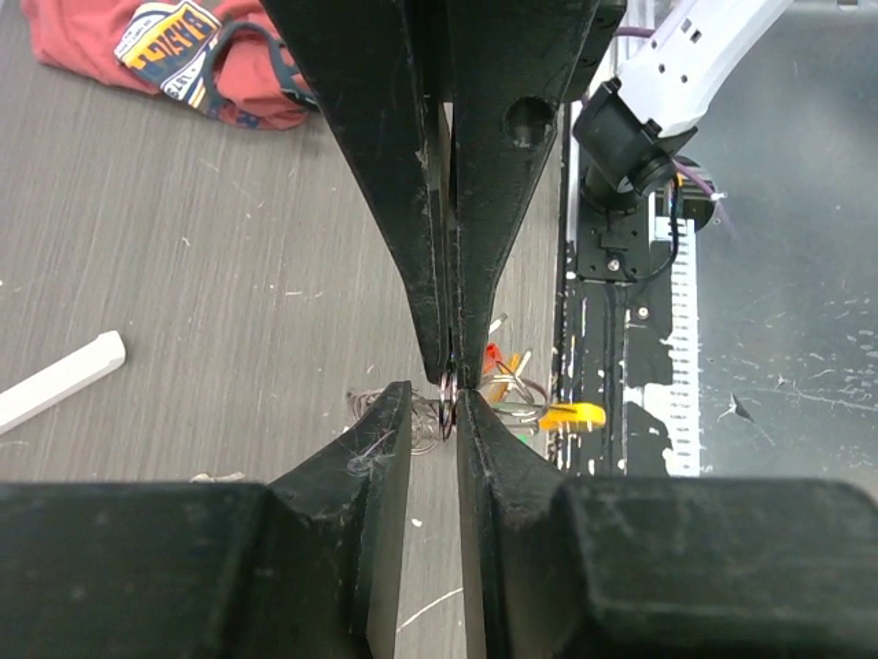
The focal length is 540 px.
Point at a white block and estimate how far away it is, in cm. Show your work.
Position in the image: (96, 360)
Endpoints: (49, 366), (67, 396)
Size in pixels = √((67 − 49)² + (396 − 366)²) = 35 px
Actual size ≈ 3.4 cm
Distance from the camera = focal length × actual size ÷ size in pixels = 540 × 3.4 ÷ 35 = 52.5 cm
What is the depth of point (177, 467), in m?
0.517
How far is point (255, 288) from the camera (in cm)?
55.6
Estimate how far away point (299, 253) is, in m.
0.563
